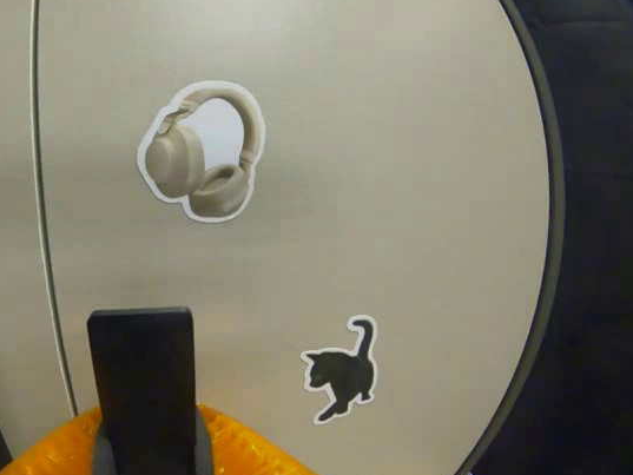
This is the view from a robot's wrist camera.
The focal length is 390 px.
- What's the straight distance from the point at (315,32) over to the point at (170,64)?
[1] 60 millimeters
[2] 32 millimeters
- [1]
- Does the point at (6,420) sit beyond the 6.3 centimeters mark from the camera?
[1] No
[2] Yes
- [2]
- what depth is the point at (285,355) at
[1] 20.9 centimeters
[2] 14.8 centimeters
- [2]
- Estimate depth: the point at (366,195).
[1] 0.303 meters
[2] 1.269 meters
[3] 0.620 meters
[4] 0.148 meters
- [4]
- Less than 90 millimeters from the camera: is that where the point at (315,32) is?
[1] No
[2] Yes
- [1]
